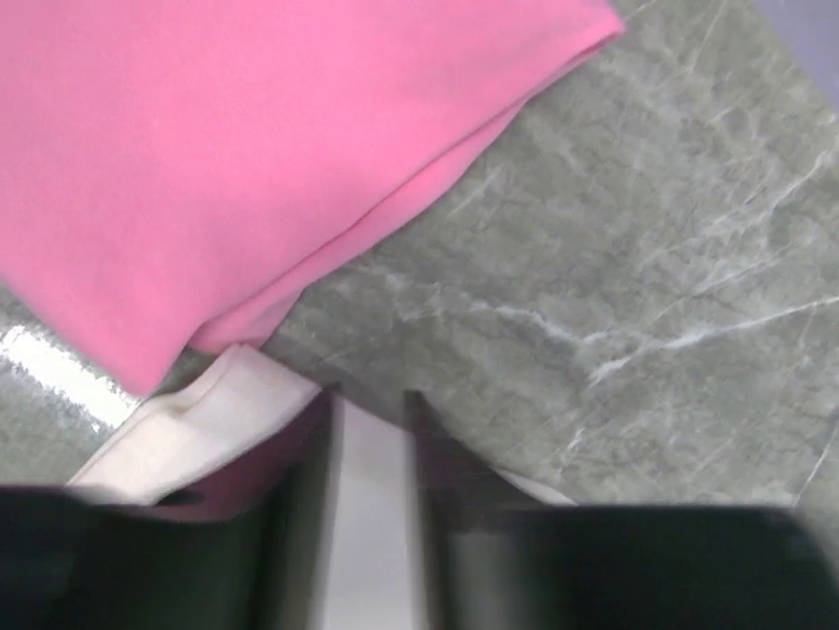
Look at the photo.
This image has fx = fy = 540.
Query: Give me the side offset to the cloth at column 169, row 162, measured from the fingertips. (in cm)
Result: I'd say 6 cm left.
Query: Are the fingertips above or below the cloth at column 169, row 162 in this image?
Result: The fingertips appear below the cloth at column 169, row 162 in the image.
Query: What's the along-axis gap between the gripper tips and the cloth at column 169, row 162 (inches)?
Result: Looks like 2 in.
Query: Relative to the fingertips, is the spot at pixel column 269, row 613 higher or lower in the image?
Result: The spot at pixel column 269, row 613 is lower in the image.
